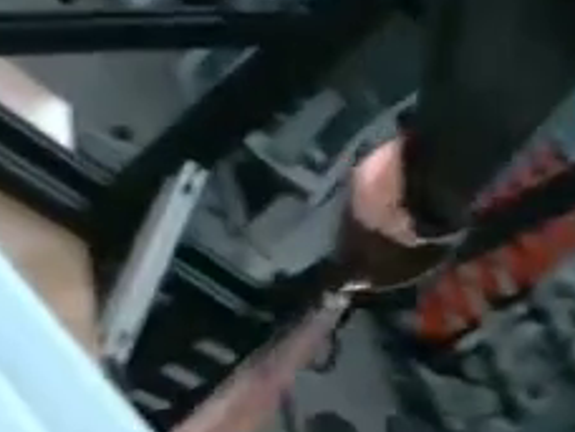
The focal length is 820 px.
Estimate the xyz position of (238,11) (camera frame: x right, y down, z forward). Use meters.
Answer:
(-0.032, -0.133, 0.558)

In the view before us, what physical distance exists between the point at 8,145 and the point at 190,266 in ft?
0.605

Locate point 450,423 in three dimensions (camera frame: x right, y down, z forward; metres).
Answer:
(0.679, 0.864, 3.328)

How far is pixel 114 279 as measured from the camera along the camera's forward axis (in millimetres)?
610

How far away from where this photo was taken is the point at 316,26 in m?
0.573

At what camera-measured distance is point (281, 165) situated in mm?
2528

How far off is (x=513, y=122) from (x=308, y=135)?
2.346 m

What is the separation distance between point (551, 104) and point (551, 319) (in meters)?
3.228

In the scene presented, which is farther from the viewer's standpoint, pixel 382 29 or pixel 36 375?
pixel 382 29

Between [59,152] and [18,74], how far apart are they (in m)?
0.110

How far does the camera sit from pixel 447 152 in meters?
0.216

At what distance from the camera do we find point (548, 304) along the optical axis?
327.5 cm

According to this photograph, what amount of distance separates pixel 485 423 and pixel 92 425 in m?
3.065

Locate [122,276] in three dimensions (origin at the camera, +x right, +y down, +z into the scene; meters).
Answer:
(-0.120, 0.045, 0.596)

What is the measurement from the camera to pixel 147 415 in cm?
74.0

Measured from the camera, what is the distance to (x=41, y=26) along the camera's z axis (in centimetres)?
52.4

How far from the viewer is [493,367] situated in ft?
11.129

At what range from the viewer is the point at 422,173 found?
0.720 ft

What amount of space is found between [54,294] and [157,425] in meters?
0.246
